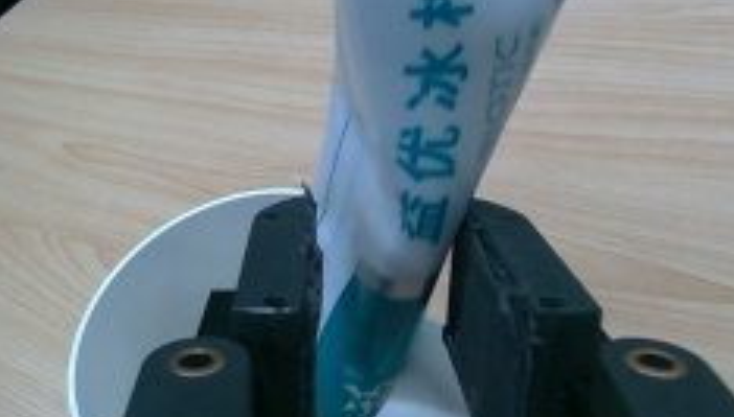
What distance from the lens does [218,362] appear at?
68 mm

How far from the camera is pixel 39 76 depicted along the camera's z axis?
16.23 inches

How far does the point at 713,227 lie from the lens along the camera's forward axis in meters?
0.25

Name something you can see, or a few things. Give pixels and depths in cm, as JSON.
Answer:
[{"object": "cup", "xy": [133, 305], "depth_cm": 15.9}, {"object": "tube", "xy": [431, 39], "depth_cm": 7.0}]

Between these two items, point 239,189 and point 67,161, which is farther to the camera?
point 67,161

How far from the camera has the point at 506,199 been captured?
0.28m

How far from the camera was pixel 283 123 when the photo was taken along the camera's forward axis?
0.34m

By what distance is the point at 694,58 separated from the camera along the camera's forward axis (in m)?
0.32

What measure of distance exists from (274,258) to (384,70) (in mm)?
27

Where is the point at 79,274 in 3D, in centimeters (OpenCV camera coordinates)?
(-12.6, 2.9, 29.1)

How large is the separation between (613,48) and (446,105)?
0.29 m

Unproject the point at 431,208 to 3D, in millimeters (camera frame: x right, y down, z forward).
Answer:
(8, 0, 84)

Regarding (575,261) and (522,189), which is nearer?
(575,261)

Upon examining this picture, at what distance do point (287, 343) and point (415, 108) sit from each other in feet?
0.10

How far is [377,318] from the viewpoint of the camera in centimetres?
9.4

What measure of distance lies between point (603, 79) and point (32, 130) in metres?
0.30

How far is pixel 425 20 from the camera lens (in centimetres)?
6.9

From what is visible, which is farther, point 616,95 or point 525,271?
point 616,95
